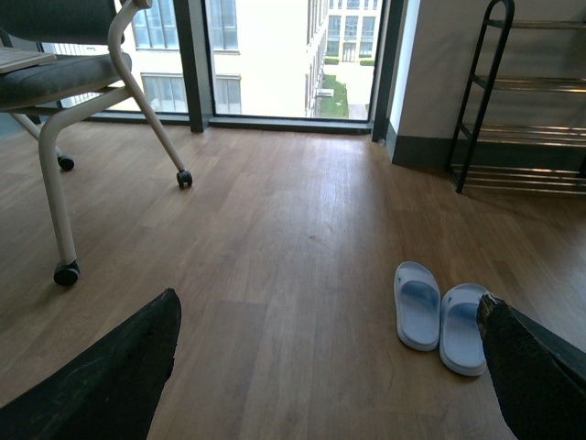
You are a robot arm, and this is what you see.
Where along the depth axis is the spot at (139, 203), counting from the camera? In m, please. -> 1.124 metres
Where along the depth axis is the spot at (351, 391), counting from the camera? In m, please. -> 0.612 metres
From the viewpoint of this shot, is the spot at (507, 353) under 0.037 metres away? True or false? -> false
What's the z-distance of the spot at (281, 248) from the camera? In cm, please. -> 93.2 centimetres
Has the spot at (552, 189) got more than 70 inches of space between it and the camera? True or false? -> false
